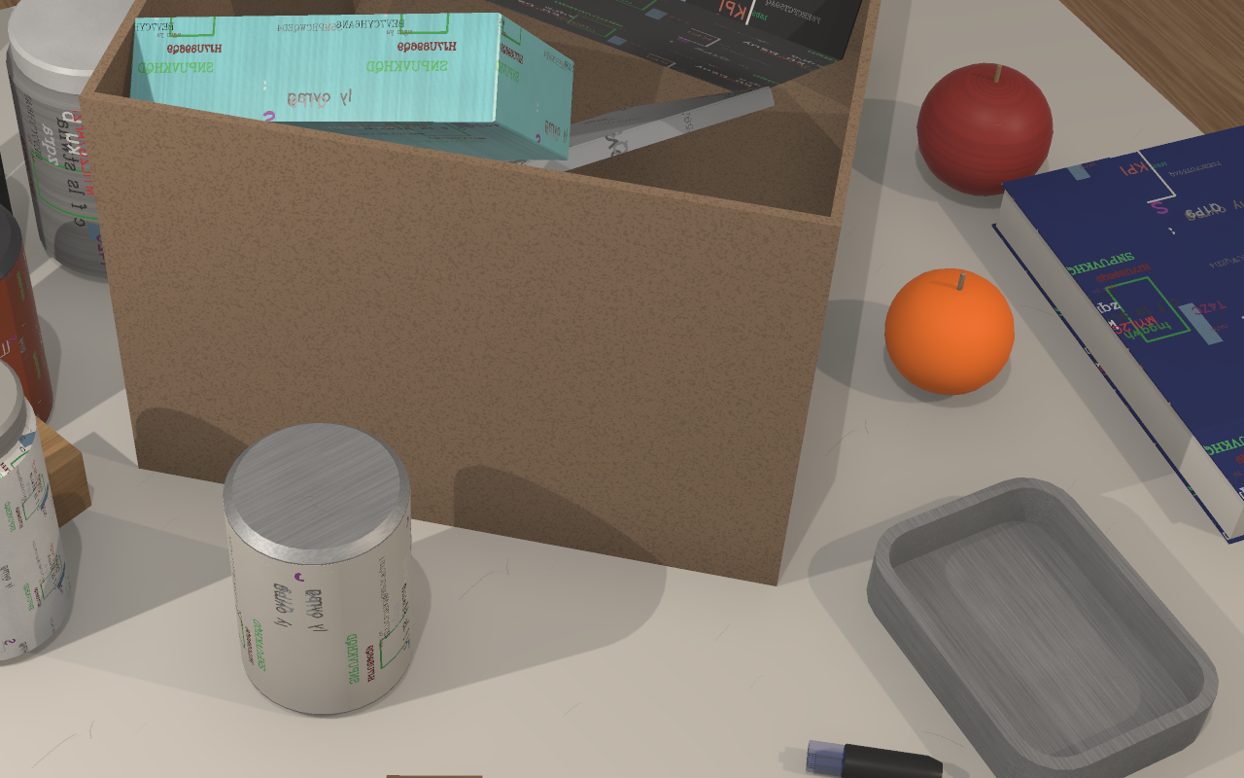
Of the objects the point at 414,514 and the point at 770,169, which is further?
the point at 770,169

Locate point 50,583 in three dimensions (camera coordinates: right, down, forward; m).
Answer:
(-0.241, 0.082, 0.901)

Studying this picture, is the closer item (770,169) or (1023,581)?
(1023,581)

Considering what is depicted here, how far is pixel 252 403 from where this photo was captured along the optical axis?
0.946 m

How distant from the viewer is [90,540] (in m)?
0.964

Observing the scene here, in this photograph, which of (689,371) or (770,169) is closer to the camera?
(689,371)

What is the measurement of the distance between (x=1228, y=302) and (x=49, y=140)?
22.87 inches

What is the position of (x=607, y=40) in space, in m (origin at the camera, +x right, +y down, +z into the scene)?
(-0.007, -0.175, 1.076)

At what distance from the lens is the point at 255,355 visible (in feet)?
3.027

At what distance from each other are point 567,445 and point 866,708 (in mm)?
172

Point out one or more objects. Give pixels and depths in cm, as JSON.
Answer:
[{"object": "plug", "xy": [869, 761], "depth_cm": 89.2}, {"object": "can", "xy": [321, 566], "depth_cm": 82.9}]

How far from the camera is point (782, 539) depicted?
944mm

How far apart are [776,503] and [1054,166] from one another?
35.0cm

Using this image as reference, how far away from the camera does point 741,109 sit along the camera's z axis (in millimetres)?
1043

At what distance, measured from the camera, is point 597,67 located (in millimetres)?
1212

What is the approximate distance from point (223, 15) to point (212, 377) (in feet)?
0.568

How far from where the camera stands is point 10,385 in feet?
2.767

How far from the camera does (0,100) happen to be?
3.828 ft
